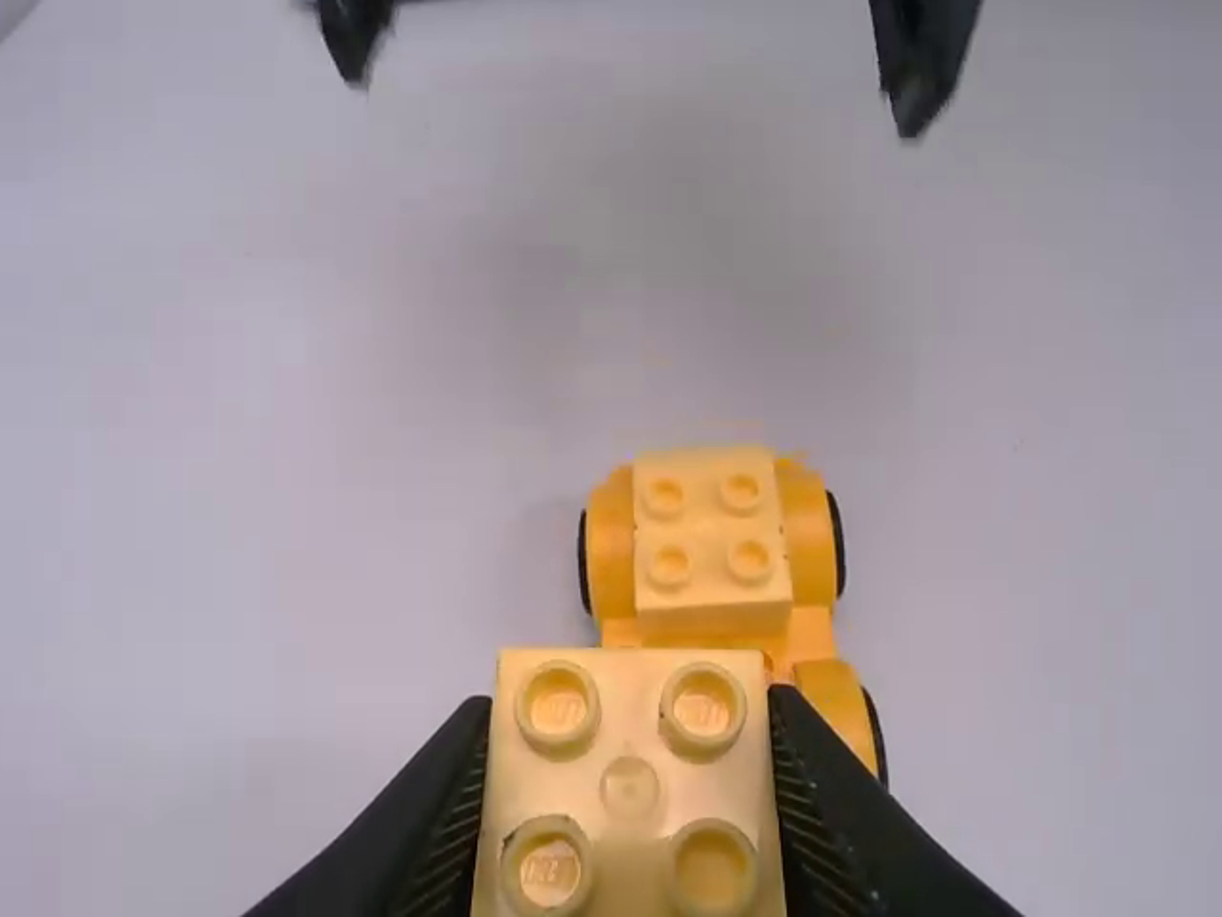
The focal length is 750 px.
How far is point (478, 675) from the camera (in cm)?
18.7
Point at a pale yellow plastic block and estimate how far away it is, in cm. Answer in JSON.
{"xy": [631, 807], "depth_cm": 7.9}
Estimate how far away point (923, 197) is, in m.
0.267
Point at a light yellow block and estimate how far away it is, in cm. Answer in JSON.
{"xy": [711, 564], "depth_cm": 15.4}
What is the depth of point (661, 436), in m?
0.221
